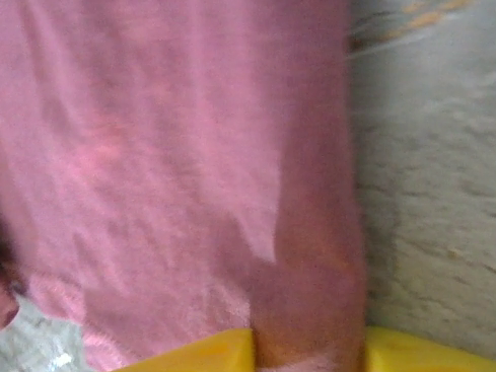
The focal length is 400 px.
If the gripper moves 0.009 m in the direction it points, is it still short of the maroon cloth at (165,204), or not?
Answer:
Yes.
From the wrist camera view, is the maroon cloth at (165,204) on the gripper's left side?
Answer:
Yes.
